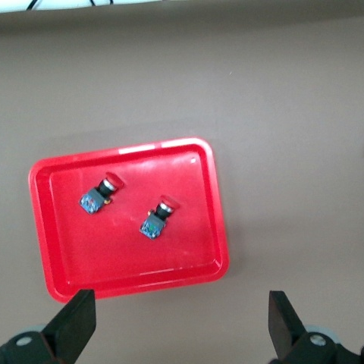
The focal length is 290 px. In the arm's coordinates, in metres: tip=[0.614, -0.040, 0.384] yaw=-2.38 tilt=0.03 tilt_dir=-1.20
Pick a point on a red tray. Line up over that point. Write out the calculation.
Red tray: at (131, 281)
Going straight down, the gripper lands at: (194, 206)
Error right in the picture ≈ -0.120 m
Error up in the picture ≈ -0.136 m
Picture right, in the arm's axes = (cos(yaw), sin(yaw)) = (cos(-2.38), sin(-2.38)) = (-0.724, -0.690)
Picture up, in the arm's axes = (-sin(yaw), cos(yaw)) = (0.690, -0.724)
Move = error right · picture right + error up · picture up = -0.120 · (-0.724, -0.690) + (-0.136) · (0.690, -0.724) = (-0.007, 0.181) m
Goal = tip + move = (0.614, -0.040) + (-0.007, 0.181) = (0.607, 0.141) m
Length of the move = √((-0.007)² + 0.181²) = 0.181 m
Lined up already (within 0.02 m)? 0.181 ≥ 0.02, so no
